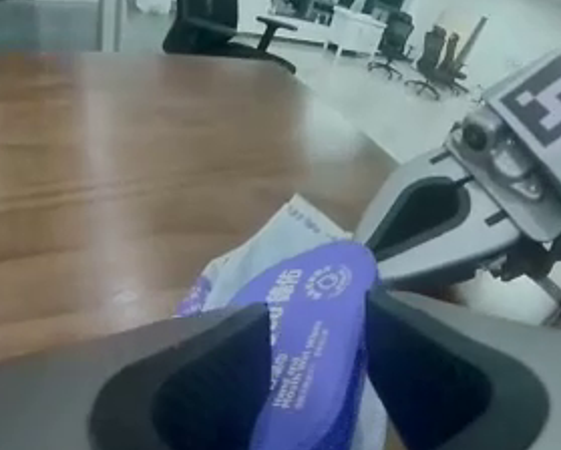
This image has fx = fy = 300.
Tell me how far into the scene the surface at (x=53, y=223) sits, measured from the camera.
19.2 centimeters
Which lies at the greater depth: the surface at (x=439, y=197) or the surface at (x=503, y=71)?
the surface at (x=503, y=71)
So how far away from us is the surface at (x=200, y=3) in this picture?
116.0 centimeters
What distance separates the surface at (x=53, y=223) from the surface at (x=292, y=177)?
20.9 centimeters
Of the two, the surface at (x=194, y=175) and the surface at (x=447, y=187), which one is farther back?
the surface at (x=194, y=175)
